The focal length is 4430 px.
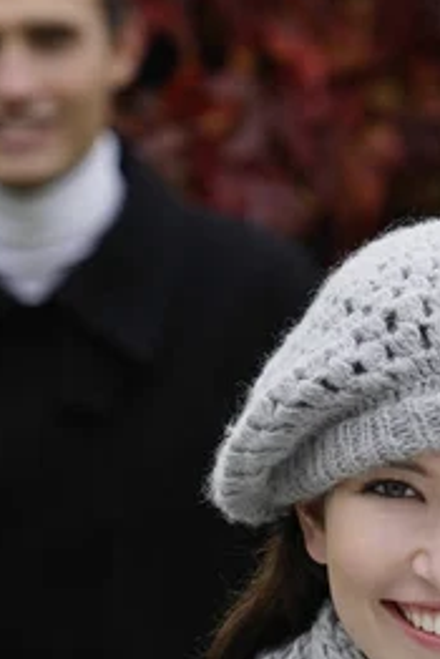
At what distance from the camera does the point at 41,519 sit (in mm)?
6217

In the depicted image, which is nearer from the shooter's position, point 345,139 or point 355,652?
point 355,652

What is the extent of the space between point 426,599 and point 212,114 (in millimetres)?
3313

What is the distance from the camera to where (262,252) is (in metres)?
6.39

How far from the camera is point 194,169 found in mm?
7093

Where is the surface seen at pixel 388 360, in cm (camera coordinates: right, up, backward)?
(14, -3, -369)

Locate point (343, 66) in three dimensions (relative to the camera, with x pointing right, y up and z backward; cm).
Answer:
(20, 42, -703)

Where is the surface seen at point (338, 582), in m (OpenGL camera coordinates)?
(0.10, -0.22, -3.88)

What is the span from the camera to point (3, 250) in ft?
20.9

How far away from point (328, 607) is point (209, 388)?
6.97 ft

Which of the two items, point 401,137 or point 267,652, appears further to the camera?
point 401,137

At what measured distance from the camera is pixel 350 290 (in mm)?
3792

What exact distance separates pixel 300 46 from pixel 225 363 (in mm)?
800

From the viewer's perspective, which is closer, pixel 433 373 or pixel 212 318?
pixel 433 373

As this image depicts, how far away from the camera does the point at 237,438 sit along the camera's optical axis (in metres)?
3.93

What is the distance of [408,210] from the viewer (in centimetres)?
724

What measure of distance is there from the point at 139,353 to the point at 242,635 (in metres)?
1.86

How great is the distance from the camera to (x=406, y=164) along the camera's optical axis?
7.17 m

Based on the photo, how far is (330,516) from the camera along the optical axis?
3.91m

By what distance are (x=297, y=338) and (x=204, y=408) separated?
2368 millimetres

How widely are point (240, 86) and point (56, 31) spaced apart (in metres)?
0.62
